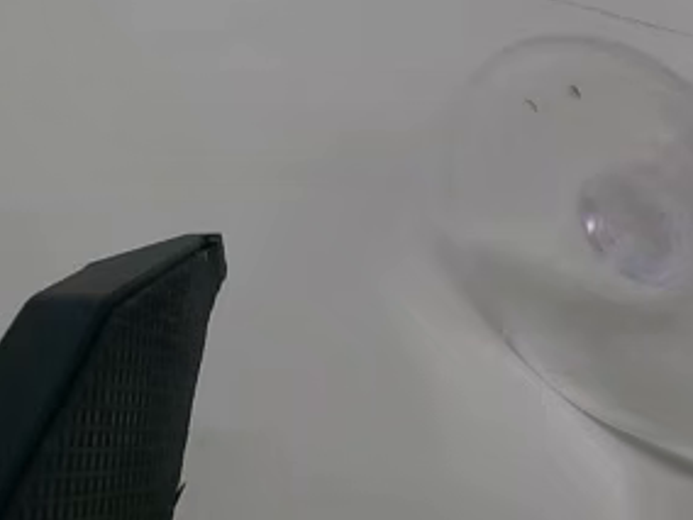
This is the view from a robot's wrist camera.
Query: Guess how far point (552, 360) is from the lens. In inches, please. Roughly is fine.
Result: 7 inches
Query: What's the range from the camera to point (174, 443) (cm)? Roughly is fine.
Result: 9 centimeters
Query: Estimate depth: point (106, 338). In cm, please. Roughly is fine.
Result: 8 centimeters
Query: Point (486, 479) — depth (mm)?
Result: 154 millimeters
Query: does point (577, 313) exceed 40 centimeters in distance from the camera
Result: No
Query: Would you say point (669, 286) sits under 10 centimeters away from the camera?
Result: No
